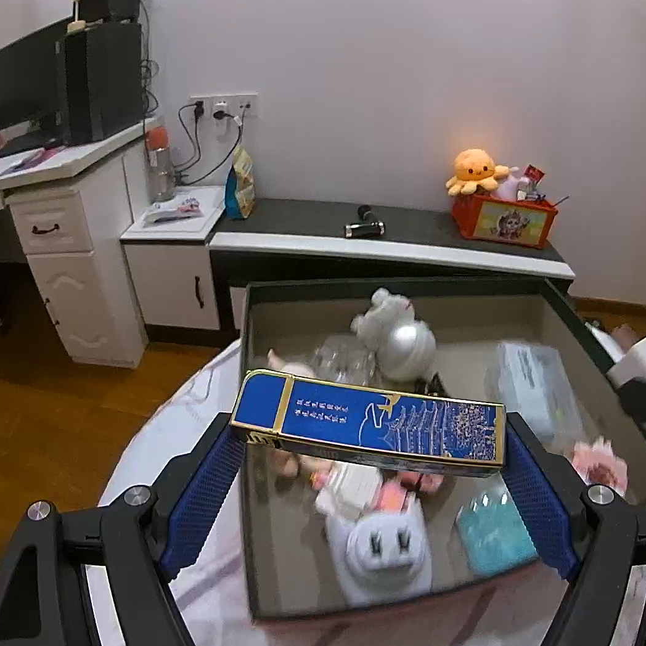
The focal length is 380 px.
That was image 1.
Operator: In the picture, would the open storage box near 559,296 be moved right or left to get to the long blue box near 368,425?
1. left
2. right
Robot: 1.
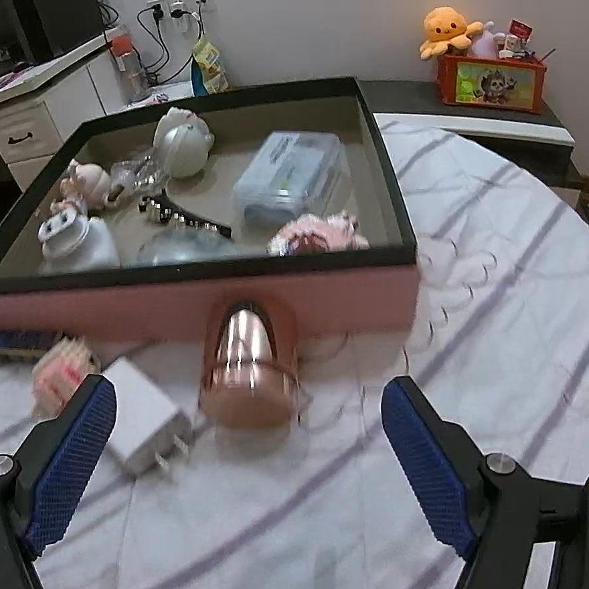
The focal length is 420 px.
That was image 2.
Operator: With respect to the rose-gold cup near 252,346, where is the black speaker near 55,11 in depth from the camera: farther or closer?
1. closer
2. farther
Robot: 2.
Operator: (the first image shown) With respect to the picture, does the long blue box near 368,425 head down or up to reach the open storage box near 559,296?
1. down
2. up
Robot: 2.
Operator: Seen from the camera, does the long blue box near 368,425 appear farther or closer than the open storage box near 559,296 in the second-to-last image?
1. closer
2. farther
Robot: 1.
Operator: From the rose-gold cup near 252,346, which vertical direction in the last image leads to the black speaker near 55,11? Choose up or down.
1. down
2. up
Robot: 2.
